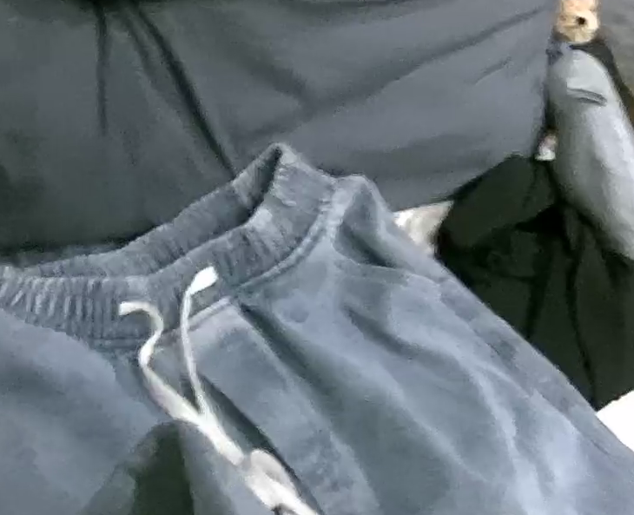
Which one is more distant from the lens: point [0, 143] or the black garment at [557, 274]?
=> The black garment at [557, 274].
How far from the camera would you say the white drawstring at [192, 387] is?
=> Approximately 350 mm.
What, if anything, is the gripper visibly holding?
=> No gripper is clearly visible.
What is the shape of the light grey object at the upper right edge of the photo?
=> It is elongated and rounded at its upper end.
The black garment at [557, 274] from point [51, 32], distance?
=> Approximately 410 mm.
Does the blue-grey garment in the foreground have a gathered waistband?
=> Yes, it does.
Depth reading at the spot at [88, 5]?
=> Approximately 341 mm.
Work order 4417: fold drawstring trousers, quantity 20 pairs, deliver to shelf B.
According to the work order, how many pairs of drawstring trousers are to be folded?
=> The work order specifies 20 pairs.
